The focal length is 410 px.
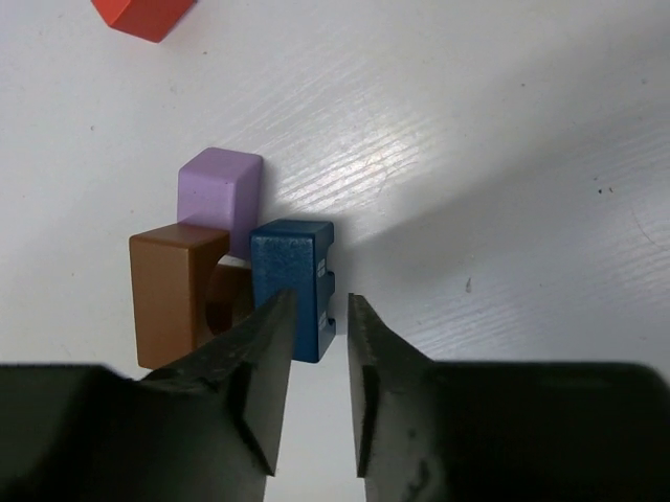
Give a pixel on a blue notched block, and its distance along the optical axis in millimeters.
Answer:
[296,274], 176 millimeters

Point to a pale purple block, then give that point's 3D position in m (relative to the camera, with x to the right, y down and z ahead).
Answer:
[220,192], at (-0.050, -0.027, 0.180)

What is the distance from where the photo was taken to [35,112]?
226 millimetres

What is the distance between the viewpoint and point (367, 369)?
7.8 cm

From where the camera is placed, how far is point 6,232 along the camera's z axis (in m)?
0.26

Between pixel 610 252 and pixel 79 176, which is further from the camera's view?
pixel 79 176

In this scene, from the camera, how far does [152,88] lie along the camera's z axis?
0.666 ft

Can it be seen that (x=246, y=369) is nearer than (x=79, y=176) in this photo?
Yes

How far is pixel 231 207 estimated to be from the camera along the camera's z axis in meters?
0.18

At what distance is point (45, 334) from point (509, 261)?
28.6 centimetres

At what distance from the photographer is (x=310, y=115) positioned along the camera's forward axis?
0.18 metres

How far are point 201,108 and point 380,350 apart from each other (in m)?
0.16

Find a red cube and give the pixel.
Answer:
(141, 13)

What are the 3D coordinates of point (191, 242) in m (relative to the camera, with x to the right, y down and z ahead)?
(-0.057, -0.005, 0.162)

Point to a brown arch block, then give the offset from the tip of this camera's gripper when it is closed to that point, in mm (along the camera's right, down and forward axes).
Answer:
(173,296), offset (-59, 0, 15)

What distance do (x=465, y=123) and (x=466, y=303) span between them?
0.08 m

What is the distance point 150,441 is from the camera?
1.79 inches

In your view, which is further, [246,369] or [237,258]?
[237,258]

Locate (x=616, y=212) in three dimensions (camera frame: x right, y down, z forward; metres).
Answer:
(0.111, -0.017, 0.161)

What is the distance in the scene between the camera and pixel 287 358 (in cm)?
13.8

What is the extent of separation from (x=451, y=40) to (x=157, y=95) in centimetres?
14.1
